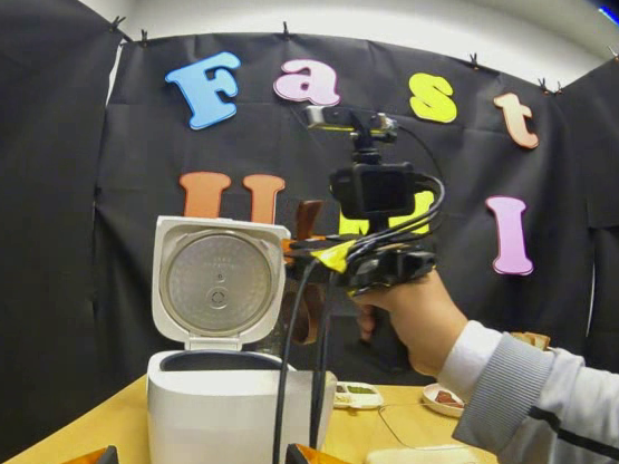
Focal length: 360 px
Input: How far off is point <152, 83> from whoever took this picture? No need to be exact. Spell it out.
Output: one hundred fourteen centimetres
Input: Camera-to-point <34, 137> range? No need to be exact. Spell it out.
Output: seventy-five centimetres
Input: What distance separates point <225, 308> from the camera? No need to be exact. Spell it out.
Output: fifty-six centimetres
